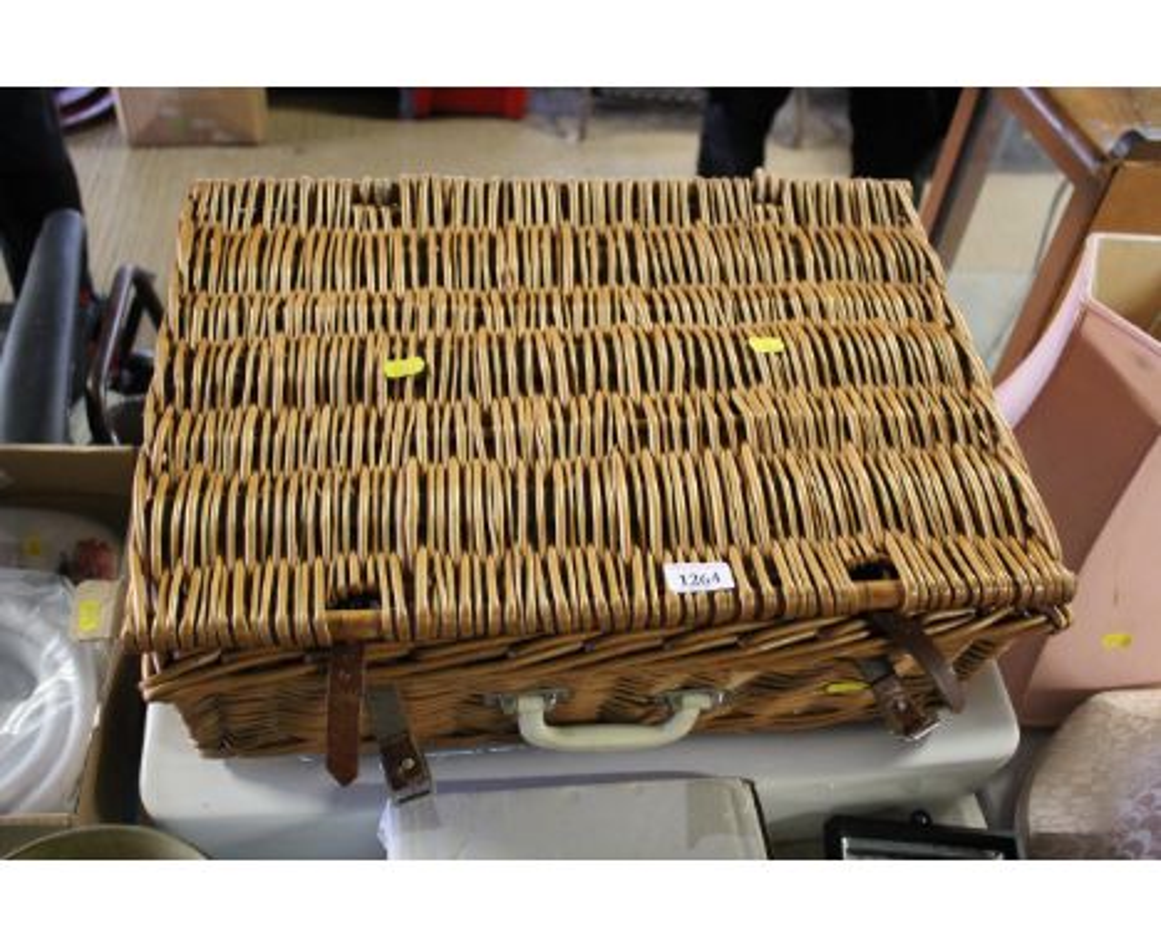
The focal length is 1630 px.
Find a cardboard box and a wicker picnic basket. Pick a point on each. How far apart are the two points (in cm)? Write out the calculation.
Cardboard box: pixel (192, 115), depth ≈ 218.5 cm
Wicker picnic basket: pixel (571, 464), depth ≈ 84.4 cm
Offset across the image ≈ 70.2 cm
Depth offset = 218.5 - 84.4 = 134.1 cm
Straight-line distance = √(offset across the image² + depth offset²) = √(70.2² + 134.1²) = 151.4 cm
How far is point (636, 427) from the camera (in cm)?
86.4
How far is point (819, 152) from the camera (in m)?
2.327
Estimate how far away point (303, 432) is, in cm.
84.9
